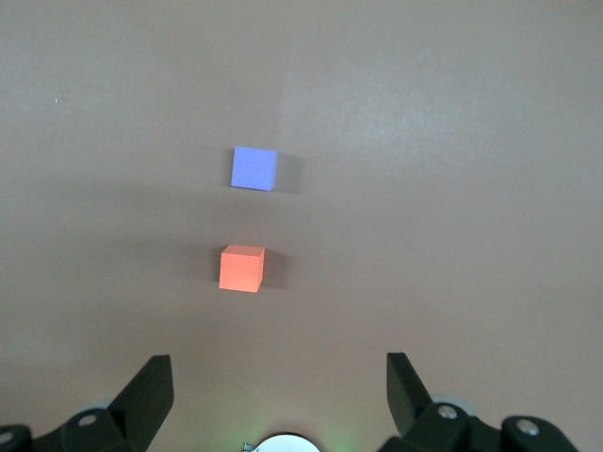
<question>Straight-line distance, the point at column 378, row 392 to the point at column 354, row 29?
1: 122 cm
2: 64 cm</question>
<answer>2</answer>
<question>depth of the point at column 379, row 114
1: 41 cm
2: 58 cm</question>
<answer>2</answer>
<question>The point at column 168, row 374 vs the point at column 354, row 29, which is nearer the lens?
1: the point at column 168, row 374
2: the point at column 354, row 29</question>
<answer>1</answer>
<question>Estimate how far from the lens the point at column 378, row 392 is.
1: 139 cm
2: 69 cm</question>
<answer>2</answer>
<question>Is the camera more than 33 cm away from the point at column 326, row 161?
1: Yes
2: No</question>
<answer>1</answer>
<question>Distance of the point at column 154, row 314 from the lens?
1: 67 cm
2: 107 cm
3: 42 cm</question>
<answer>1</answer>
